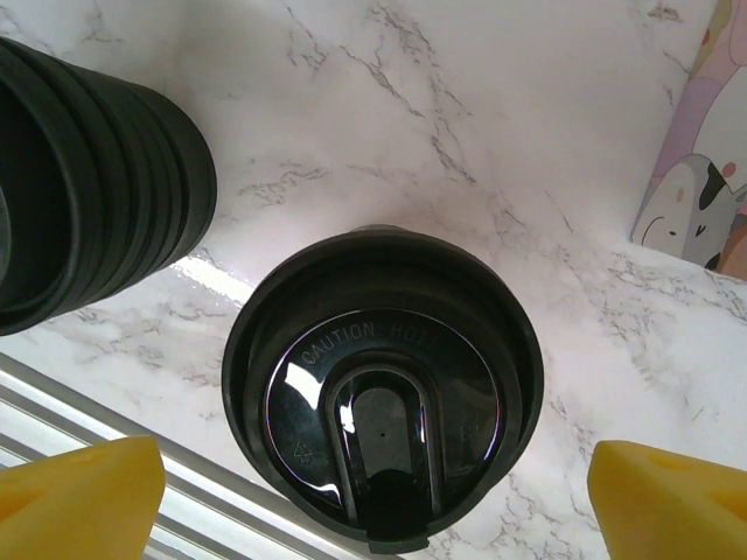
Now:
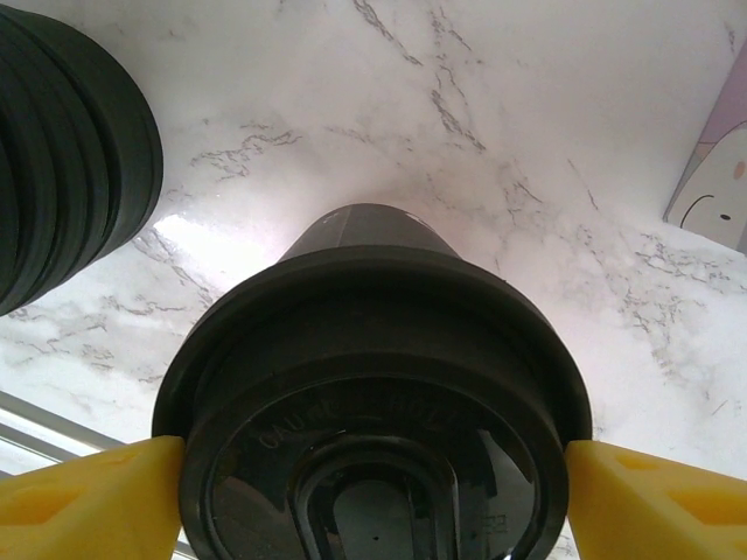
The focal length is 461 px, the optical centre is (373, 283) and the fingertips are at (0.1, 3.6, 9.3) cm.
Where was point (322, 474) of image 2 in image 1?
[346, 379]
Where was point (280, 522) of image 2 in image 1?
[315, 422]
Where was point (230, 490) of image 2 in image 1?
[281, 395]
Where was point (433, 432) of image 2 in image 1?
[422, 351]
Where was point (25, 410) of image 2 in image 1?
[83, 404]
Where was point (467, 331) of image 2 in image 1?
[443, 284]
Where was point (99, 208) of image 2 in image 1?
[174, 219]
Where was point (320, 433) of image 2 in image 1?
[344, 351]
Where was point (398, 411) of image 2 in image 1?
[397, 335]
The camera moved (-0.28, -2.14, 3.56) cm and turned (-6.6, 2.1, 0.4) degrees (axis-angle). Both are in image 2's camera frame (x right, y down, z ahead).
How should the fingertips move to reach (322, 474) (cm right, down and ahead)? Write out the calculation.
Match in image 1: (346, 379)
Lens distortion: small
Corrected for the turn = (346, 379) rotated by (6.6, -2.1, -0.4) degrees = (330, 325)
Parallax in y = 325 - 474 = -149 px
Pixels from centre = 325 - 283 = 42 px
Depth = (focal length · move down - pixels from centre · move ahead) / parallax = (461 · (-2.14) - 42 · 3.56) / (-149) = (-986.54 - 149.52) / (-149) = -1136.06 / (-149) = 7.6 cm
Right of the camera = (x - centre x) · depth / focal length = (322 - 373) · 7.6 / 461 = -0.8 cm
Down from the camera = (y - centre y) · depth / focal length = (474 - 283) · 7.6 / 461 = 3.1 cm
Offset = (right, down, depth) - fingertips = (-0.8, 3.1, 7.6) - (0.1, 3.6, 9.3) = (-0.9, -0.5, -1.7) cm
If I closed now, would that point be between the fingertips? maybe
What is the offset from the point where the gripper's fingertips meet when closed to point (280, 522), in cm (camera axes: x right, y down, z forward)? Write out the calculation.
Match in image 1: (315, 422)
Lens distortion: small
Corrected for the turn = (315, 422) rotated by (6.6, -2.1, -0.4) degrees = (300, 367)
Parallax in y = 367 - 522 = -155 px
Pixels from centre = 367 - 283 = 84 px
Depth = (focal length · move down - pixels from centre · move ahead) / parallax = (461 · (-2.14) - 84 · 3.56) / (-155) = (-986.54 - 299.04) / (-155) = -1285.58 / (-155) = 8.3 cm
Right of the camera = (x - centre x) · depth / focal length = (280 - 373) · 8.3 / 461 = -1.7 cm
Down from the camera = (y - centre y) · depth / focal length = (522 - 283) · 8.3 / 461 = 4.3 cm
Offset = (right, down, depth) - fingertips = (-1.7, 4.3, 8.3) - (0.1, 3.6, 9.3) = (-1.8, 0.7, -1.0) cm
If I closed now, would that point be between the fingertips? yes
